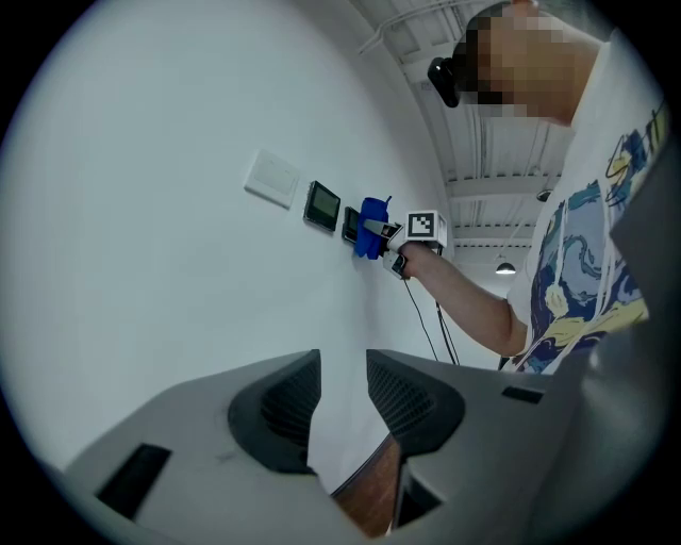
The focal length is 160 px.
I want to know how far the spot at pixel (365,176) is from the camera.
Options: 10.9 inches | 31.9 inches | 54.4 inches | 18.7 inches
18.7 inches
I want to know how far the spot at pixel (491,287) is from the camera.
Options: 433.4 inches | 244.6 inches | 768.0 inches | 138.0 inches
138.0 inches
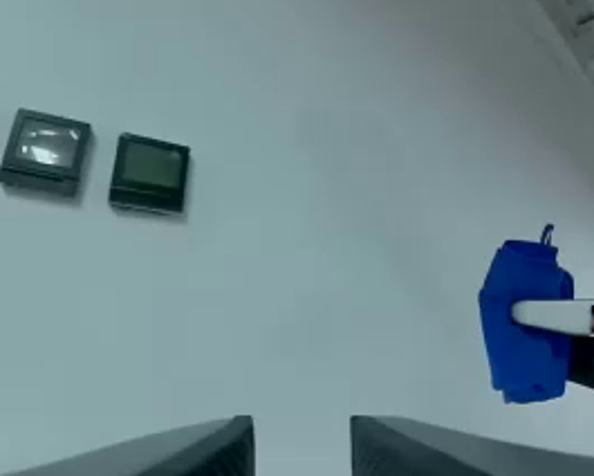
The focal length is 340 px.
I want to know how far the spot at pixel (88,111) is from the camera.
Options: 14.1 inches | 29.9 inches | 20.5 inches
14.1 inches
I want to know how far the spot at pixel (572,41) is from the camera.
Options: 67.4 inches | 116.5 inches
67.4 inches
